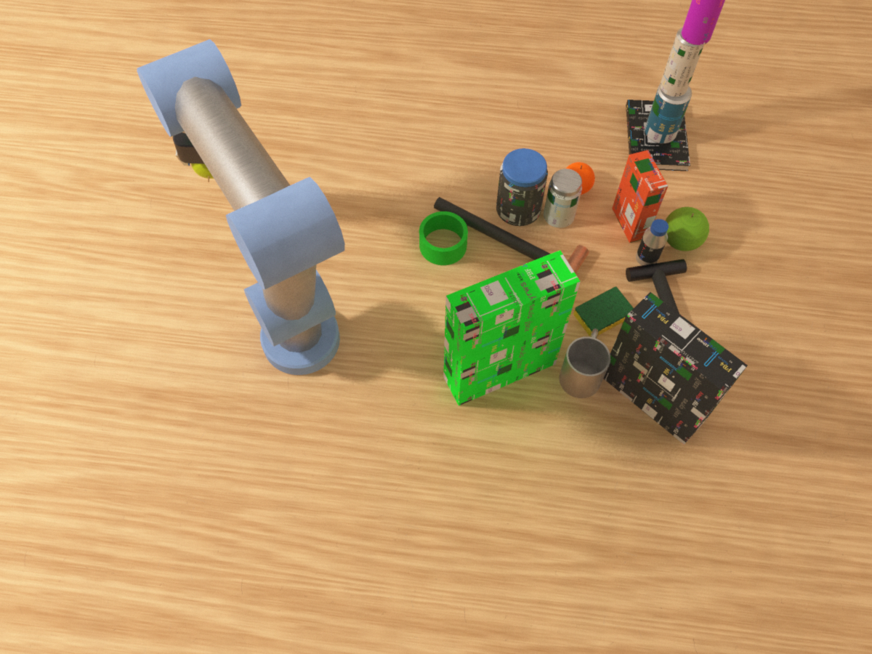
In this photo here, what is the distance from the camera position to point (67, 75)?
5.982 feet

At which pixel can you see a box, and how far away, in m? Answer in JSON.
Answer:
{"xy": [639, 195], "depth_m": 1.521}

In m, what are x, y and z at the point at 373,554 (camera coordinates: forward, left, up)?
(1.335, 0.099, -0.363)

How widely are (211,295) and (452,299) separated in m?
0.55

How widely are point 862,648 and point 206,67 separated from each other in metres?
1.31

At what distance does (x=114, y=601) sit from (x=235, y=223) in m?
0.67

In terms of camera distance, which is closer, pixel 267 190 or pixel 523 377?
pixel 267 190

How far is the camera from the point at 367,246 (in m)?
1.61

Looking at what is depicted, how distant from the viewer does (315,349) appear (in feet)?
4.82

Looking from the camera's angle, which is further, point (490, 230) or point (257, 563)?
point (490, 230)

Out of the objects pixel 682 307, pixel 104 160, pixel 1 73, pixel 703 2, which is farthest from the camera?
pixel 1 73

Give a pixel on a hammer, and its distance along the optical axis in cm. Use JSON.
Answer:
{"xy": [507, 236], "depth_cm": 159.7}

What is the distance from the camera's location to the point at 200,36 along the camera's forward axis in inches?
74.05

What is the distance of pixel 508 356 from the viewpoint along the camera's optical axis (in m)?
1.37

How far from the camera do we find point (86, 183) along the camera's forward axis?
168.4cm

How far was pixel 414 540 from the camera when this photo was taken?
1.35m

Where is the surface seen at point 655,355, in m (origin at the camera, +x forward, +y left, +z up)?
(1.304, -0.342, -0.045)

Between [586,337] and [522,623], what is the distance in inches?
18.65

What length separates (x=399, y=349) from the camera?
151.0 centimetres
